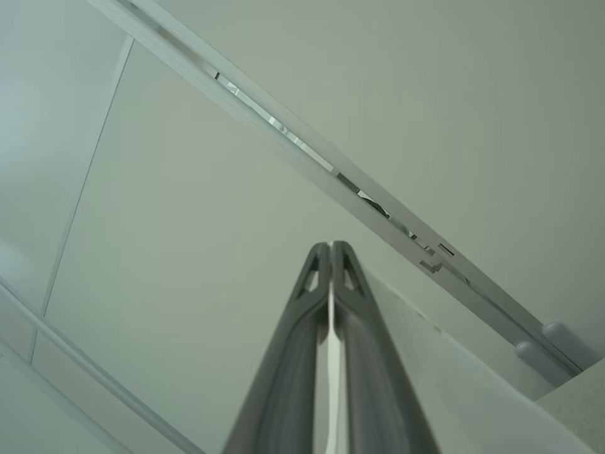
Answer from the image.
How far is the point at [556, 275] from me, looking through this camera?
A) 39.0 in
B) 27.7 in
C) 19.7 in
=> C)
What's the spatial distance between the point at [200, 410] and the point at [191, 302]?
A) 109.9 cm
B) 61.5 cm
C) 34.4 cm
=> C)
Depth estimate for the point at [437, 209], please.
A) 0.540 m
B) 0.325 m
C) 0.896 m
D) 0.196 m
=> A)
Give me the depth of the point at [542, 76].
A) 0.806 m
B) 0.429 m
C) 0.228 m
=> B)
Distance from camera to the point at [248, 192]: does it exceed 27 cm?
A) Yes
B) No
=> A)
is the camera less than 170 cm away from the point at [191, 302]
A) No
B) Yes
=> B)
